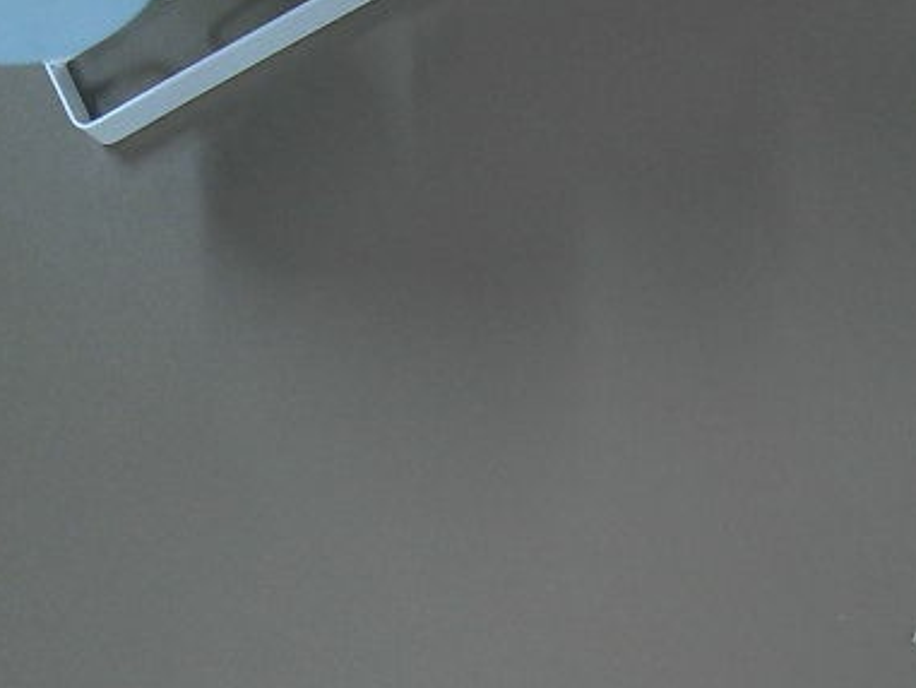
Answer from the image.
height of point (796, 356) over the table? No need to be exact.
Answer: 0.00 metres
